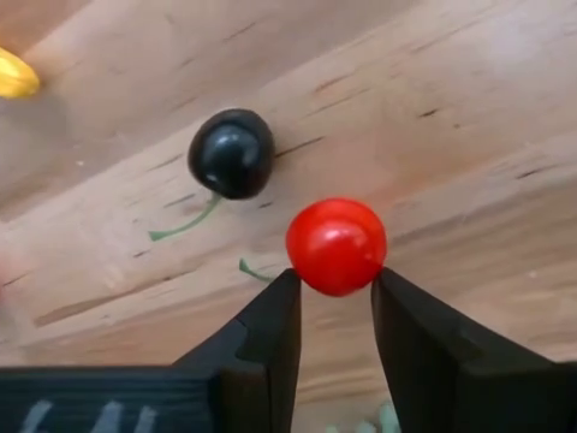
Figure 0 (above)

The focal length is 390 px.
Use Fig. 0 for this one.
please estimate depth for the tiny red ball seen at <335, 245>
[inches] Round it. 4 inches
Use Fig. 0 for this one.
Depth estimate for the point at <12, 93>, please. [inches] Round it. 5 inches
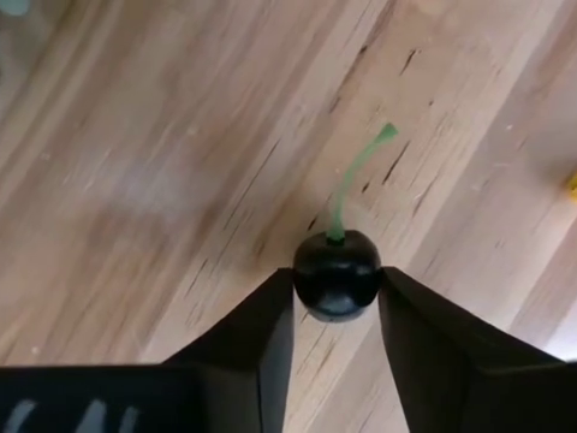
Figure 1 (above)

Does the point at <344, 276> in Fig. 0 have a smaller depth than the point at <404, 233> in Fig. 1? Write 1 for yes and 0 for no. 1
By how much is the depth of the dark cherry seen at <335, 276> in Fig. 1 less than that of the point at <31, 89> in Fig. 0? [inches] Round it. 1 inch
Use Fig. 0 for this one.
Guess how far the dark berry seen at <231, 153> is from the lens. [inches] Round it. 4 inches
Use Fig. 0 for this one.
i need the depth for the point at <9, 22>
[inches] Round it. 5 inches
